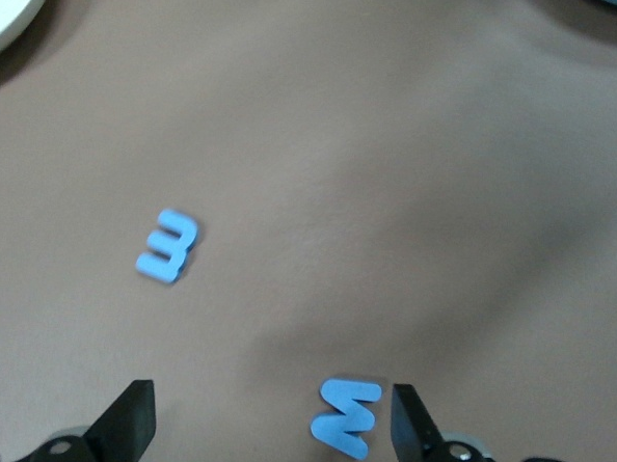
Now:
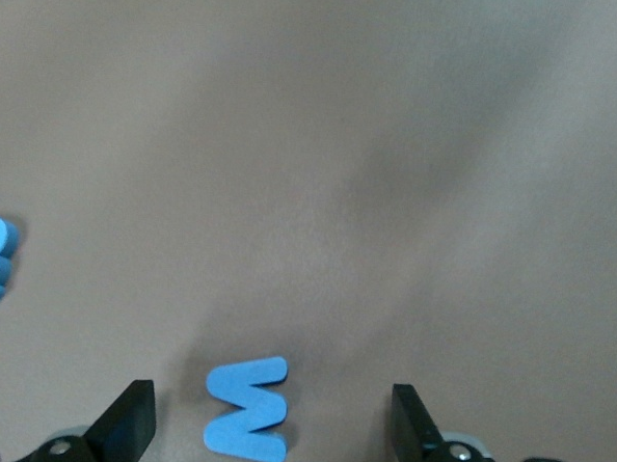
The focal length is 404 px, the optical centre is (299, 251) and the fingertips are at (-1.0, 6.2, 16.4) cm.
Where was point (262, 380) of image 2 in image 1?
[362, 398]
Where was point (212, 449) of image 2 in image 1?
[315, 436]
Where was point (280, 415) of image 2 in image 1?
[369, 426]
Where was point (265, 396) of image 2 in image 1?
[361, 410]
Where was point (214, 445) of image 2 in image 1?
[317, 434]
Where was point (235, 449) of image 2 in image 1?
[332, 441]
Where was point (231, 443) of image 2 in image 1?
[330, 436]
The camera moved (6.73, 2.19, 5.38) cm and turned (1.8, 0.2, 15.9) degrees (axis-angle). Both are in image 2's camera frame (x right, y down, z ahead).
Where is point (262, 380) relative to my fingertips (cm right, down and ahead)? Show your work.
Same point in image 1: (362, 398)
Lens distortion: small
Without the rotation = (362, 398) rotated by (-1.8, -0.2, -15.9) degrees = (401, 389)
Disparity in x = 401 − 262 = 139 px
Pixels from centre = 401 − 299 = 102 px
Depth = (focal length × move right − pixels from centre × move ahead) / disparity = (404 × 6.73 − 102 × 5.38) / 139 = (2718.92 − 548.76) / 139 = 2170.16 / 139 = 15.6 cm
Right of the camera = (x − centre x) × depth / focal length = (262 − 299) × 15.6 / 404 = -1.4 cm
Down from the camera = (y − centre y) × depth / focal length = (380 − 251) × 15.6 / 404 = 5.0 cm
Offset = (right, down, depth) − fingertips = (-1.4, 5.0, 15.6) − (-1.0, 6.2, 16.4) = (-0.4, -1.2, -0.8) cm
Would the fingertips close on that exact spot? maybe
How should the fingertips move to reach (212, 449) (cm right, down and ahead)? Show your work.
Same point in image 1: (315, 436)
Lens distortion: small
Without the rotation = (315, 436) rotated by (-1.8, -0.2, -15.9) degrees = (366, 440)
Disparity in x = 366 − 212 = 154 px
Pixels from centre = 366 − 299 = 67 px
Depth = (focal length × move right − pixels from centre × move ahead) / disparity = (404 × 6.73 − 67 × 5.38) / 154 = (2718.92 − 360.46) / 154 = 2358.46 / 154 = 15.3 cm
Right of the camera = (x − centre x) × depth / focal length = (212 − 299) × 15.3 / 404 = -3.3 cm
Down from the camera = (y − centre y) × depth / focal length = (449 − 251) × 15.3 / 404 = 7.5 cm
Offset = (right, down, depth) − fingertips = (-3.3, 7.5, 15.3) − (-1.0, 6.2, 16.4) = (-2.3, 1.3, -1.1) cm
Would the fingertips close on that exact spot? maybe
